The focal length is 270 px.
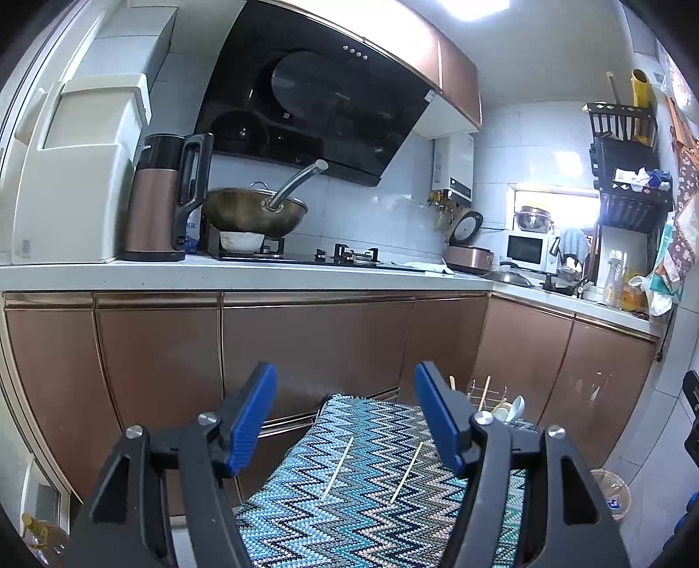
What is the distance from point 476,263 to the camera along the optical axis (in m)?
1.513

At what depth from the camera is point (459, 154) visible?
150.0 cm

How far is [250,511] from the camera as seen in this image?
29.5 centimetres

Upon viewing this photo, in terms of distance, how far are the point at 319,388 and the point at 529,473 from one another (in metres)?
0.641

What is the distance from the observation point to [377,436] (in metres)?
0.538

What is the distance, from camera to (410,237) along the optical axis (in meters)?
1.572

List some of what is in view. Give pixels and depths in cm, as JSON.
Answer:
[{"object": "wok", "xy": [256, 210], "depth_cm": 63.6}, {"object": "kettle", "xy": [162, 197], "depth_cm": 40.2}, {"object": "zigzag-patterned cloth", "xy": [350, 524], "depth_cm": 30.0}]

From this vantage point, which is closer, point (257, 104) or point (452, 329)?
point (257, 104)

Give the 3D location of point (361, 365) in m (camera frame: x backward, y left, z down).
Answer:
(-0.738, -0.045, 0.202)

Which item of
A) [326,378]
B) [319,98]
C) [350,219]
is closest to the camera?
[326,378]

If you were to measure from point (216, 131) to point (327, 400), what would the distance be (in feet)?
3.157

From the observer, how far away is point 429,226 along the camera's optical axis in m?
1.658

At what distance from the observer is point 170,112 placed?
2.273 feet

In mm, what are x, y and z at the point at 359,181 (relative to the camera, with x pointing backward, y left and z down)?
(-1223, -67, -550)

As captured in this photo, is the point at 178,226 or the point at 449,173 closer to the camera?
the point at 178,226

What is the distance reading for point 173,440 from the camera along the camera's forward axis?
7.1 centimetres

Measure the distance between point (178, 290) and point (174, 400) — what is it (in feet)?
0.753

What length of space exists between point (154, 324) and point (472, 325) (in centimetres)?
117.8
